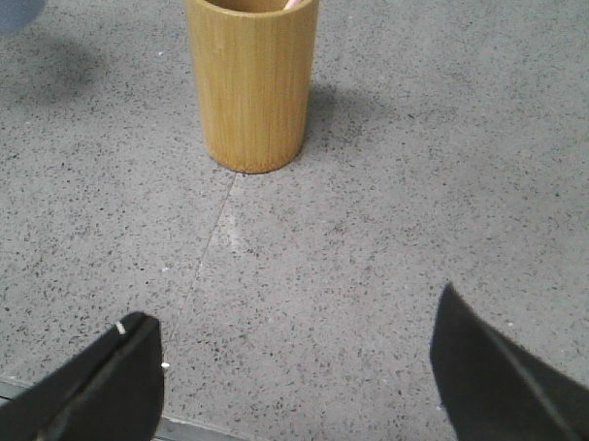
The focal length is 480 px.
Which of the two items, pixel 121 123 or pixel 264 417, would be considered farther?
pixel 121 123

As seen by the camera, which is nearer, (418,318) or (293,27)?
(293,27)

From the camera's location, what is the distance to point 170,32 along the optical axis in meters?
0.456

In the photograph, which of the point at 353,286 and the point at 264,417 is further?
the point at 353,286

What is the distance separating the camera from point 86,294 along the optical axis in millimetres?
299

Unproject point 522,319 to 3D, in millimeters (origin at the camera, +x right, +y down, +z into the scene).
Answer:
(141, 61, 303)

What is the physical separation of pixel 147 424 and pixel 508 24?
518mm

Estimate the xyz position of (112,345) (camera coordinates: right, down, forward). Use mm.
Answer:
(-36, 24, 94)

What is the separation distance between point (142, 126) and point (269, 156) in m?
0.114

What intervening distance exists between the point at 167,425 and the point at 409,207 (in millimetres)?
213

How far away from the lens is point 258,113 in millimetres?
311

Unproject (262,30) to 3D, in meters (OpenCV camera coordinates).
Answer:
(-0.018, -0.105, 0.262)

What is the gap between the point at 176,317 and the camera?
0.292 m

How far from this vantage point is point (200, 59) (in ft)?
0.964

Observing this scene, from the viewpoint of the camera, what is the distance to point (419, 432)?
0.262m

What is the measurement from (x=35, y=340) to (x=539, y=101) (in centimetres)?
42.9

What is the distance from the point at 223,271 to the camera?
31.2 cm

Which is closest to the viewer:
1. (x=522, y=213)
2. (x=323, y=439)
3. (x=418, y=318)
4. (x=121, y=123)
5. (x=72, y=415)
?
(x=72, y=415)

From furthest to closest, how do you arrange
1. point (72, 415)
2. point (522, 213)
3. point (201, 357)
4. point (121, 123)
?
point (121, 123) → point (522, 213) → point (201, 357) → point (72, 415)

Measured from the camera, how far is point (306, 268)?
316 mm

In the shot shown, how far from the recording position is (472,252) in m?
0.330

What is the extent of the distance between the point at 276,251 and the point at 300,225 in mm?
28
